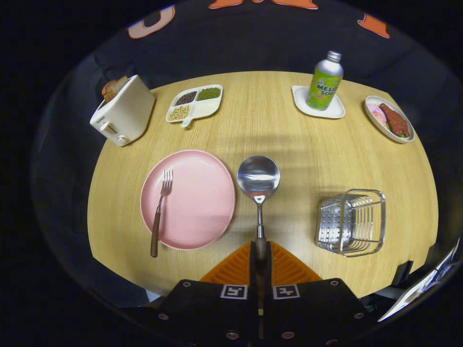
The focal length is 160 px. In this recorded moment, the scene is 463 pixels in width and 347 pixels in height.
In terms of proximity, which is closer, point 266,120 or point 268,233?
point 268,233

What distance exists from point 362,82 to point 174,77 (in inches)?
35.86

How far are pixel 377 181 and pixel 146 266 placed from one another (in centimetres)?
56.6

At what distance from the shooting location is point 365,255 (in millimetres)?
175

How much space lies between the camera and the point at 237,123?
35.3 centimetres

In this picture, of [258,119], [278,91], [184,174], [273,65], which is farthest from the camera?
[273,65]

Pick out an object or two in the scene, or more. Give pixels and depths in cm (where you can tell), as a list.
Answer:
- fork [160,207]: 27.7 cm
- pink plate [199,202]: 28.7 cm
- wire holder [351,221]
- small white tray [334,111]: 31.5 cm
- bottle [325,82]: 23.5 cm
- spoon [258,183]: 15.4 cm

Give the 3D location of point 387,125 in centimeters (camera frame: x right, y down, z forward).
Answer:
(42.7, -17.2, 26.2)

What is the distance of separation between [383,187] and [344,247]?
0.571ft

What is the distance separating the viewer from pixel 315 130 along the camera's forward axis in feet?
1.004

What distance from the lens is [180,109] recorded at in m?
0.403

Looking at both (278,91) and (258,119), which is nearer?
(258,119)

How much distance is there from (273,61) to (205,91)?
32.6 centimetres

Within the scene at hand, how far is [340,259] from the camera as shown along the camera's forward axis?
0.626ft

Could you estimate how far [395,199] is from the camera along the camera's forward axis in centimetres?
19.7

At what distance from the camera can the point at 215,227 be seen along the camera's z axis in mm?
260

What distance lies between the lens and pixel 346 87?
35.5cm

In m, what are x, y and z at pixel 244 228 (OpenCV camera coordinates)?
(0.019, 0.108, 0.257)
